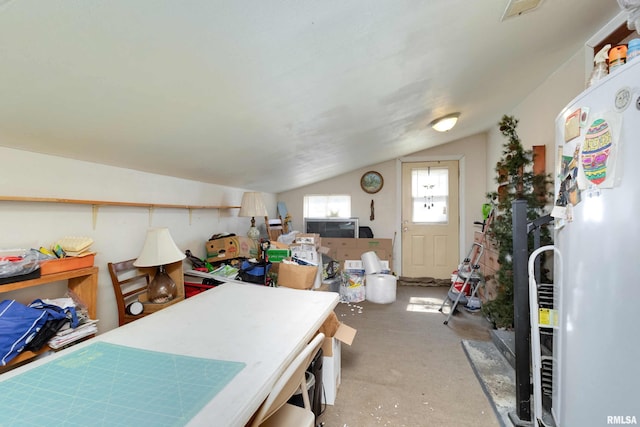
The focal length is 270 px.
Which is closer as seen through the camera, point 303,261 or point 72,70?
point 72,70

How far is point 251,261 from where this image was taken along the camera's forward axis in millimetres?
2818

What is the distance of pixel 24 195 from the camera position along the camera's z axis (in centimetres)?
139

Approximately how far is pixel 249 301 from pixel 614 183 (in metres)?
1.62

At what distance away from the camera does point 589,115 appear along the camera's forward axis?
103 cm

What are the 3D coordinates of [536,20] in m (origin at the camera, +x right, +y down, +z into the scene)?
(1.29, -1.15, 1.58)

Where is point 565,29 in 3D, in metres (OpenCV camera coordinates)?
(1.67, -1.25, 1.80)

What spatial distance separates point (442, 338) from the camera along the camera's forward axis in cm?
258

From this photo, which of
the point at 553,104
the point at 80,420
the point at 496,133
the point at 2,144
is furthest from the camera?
the point at 496,133

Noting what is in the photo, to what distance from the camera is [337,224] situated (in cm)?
465

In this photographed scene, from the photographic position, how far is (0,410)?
66 cm

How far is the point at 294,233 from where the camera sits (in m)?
4.10

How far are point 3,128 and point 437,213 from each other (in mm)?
4860

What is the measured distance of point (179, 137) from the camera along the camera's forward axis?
1.67 metres

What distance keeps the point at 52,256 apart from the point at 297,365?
1.46 meters

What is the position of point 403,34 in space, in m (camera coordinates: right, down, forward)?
(0.40, -0.86, 1.28)

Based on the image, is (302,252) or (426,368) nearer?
(426,368)

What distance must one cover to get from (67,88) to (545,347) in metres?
2.91

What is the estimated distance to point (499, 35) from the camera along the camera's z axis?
1.62 m

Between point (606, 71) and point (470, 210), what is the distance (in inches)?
141

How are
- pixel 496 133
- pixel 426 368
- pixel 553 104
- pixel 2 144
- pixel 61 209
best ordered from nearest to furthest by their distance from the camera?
pixel 2 144
pixel 61 209
pixel 426 368
pixel 553 104
pixel 496 133

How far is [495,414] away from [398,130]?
8.16ft

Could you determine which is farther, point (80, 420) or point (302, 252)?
point (302, 252)
